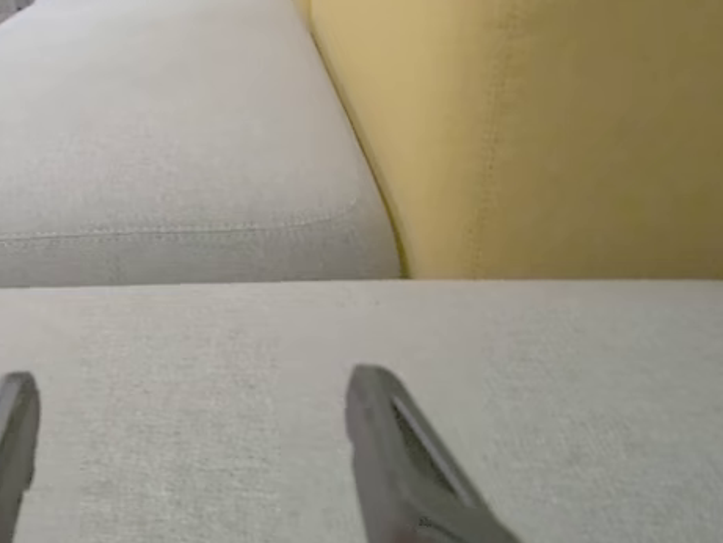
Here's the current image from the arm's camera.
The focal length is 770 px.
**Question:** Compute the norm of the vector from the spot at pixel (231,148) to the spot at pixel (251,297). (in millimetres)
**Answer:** 291 mm or so.

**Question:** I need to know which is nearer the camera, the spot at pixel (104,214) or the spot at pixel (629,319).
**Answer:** The spot at pixel (629,319) is closer.

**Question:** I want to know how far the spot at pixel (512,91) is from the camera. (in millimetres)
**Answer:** I'd estimate 542 mm.

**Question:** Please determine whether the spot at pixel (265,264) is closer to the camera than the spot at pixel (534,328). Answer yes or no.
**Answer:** No.

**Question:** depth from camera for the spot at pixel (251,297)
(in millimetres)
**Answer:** Somewhere near 422 mm.

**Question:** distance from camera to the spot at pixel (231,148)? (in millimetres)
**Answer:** 681 mm or so.

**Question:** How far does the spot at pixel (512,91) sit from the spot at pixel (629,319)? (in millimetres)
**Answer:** About 189 mm, straight-line.

